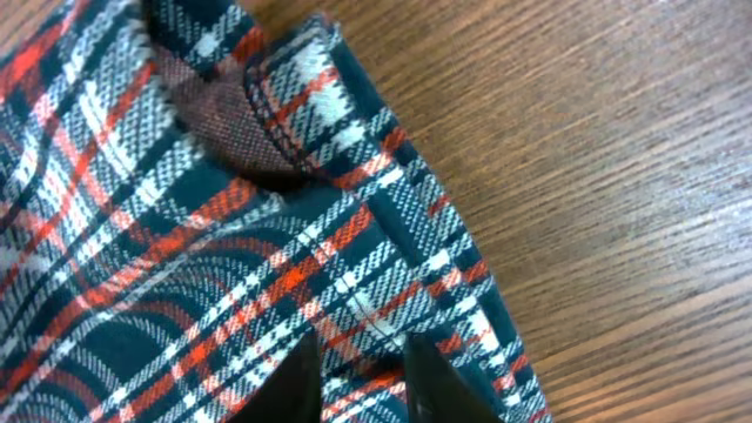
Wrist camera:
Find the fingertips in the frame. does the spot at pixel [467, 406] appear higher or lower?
lower
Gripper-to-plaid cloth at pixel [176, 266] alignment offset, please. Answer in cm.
5.5 to the left, 1.3 up
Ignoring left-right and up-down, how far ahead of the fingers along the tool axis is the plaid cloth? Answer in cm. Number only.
1.8
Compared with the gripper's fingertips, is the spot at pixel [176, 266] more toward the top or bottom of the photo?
top
